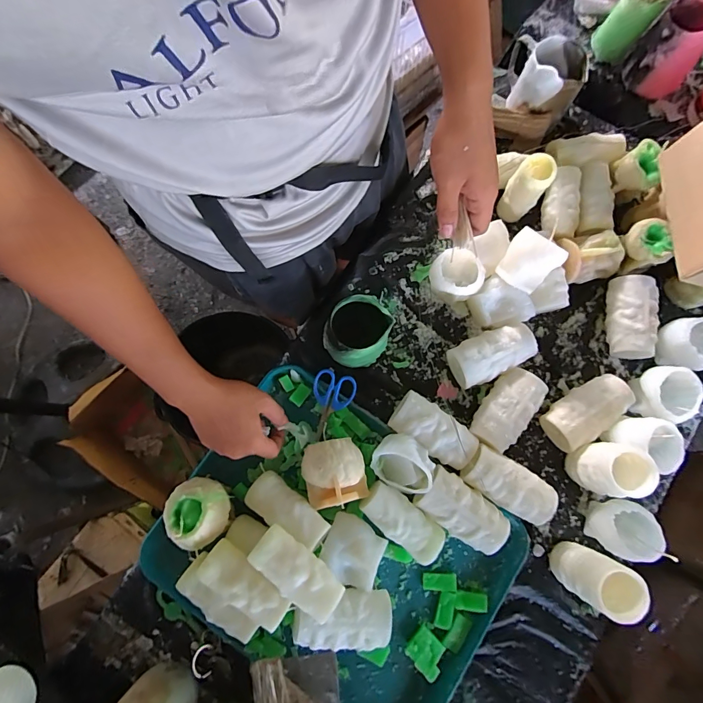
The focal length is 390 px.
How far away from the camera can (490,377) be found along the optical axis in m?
0.567

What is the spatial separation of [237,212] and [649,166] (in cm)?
60.1

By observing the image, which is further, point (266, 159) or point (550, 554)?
point (550, 554)

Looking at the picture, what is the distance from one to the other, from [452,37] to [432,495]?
498 millimetres

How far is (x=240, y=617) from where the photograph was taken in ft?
1.554

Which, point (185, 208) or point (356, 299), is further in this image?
point (356, 299)

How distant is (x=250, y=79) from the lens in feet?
0.830

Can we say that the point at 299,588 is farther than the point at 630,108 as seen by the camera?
No

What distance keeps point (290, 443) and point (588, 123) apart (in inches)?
28.72

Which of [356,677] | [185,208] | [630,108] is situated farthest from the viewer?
[630,108]

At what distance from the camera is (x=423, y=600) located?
53.1 centimetres

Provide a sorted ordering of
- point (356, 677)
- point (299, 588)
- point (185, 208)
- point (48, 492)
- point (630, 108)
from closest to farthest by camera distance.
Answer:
point (185, 208)
point (299, 588)
point (356, 677)
point (630, 108)
point (48, 492)

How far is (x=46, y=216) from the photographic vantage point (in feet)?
1.069

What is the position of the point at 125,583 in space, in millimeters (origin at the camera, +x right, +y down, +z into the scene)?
(-309, 317, 531)

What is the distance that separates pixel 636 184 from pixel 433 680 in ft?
2.456

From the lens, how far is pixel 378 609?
0.484 meters

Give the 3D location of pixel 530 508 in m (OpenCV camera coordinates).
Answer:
(0.235, 0.207, 0.512)

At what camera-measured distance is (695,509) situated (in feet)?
3.458

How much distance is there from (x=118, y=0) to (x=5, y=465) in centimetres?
143.4

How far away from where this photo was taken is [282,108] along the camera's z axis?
0.889ft

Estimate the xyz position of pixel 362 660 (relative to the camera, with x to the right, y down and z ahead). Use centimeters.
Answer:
(1.4, 40.3, 50.6)

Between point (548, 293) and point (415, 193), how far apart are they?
0.267 meters

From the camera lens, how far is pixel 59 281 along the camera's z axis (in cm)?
34.6
